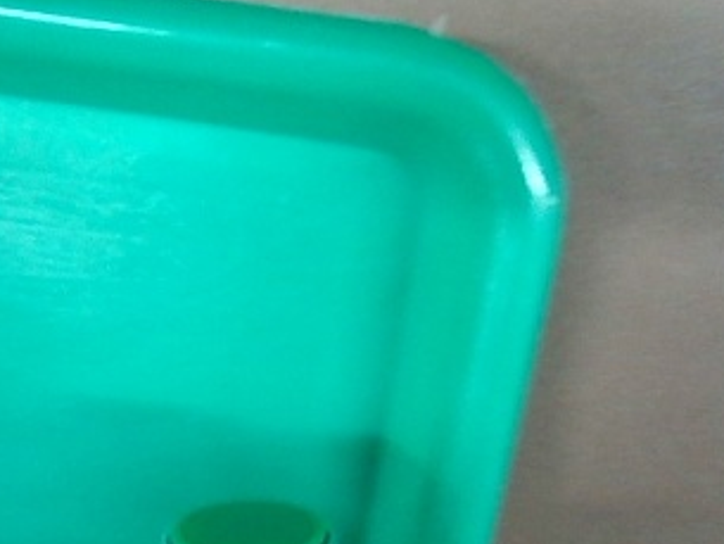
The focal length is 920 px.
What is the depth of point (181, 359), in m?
0.184
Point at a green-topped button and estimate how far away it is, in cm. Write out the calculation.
Location: (238, 535)
Opposite edges: (169, 535), (328, 535)
Size in pixels = 328 - 169 = 159 px
Physical size ≈ 2.6 cm
Distance = focal length · physical size / size in pixels = 920 · 2.6 / 159 = 15.0 cm
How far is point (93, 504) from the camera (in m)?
0.197
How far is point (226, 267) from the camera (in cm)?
17.6
